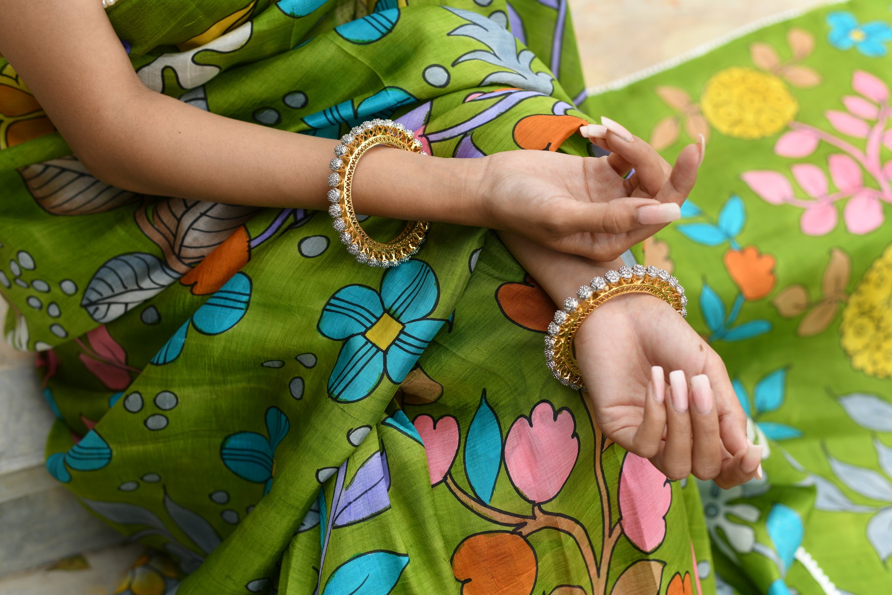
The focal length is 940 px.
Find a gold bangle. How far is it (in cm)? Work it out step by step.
Location: (346, 203)
Edge pixels: (364, 122), (377, 265)
Size in the image = √((377 - 364)² + (265 - 122)²) = 144 px
Physical size ≈ 7.8 cm
Distance from the camera = focal length · physical size / size in the image = 940 · 7.8 / 144 = 50.9 cm
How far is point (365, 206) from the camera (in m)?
0.513
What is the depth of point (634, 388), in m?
0.470
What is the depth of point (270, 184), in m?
0.521
